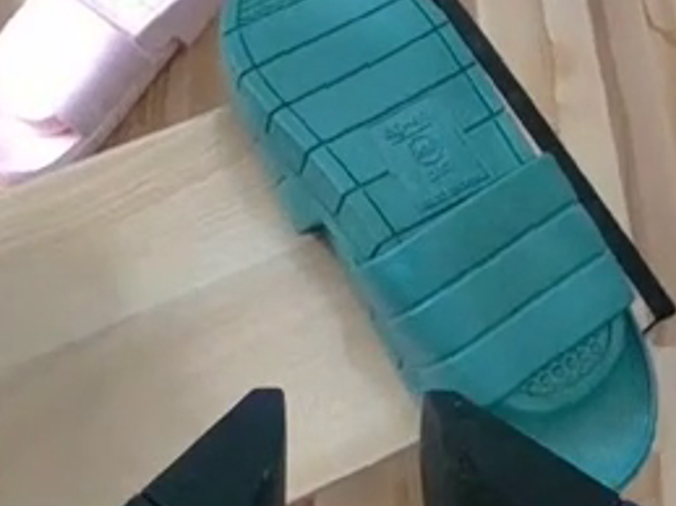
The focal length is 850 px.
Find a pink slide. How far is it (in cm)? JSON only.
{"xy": [123, 6], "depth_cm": 56.7}
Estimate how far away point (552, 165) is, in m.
0.358
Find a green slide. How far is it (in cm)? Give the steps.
Pixel: (445, 209)
Edge pixels: (356, 284), (539, 155)
Size in pixels = √((539 − 356)² + (284 − 155)²) = 224 px
True size ≈ 9.5 cm
Depth = focal length × true size / size in pixels = 850 × 9.5 / 224 = 36.0 cm
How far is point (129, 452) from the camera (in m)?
0.370
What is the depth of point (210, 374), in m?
0.385
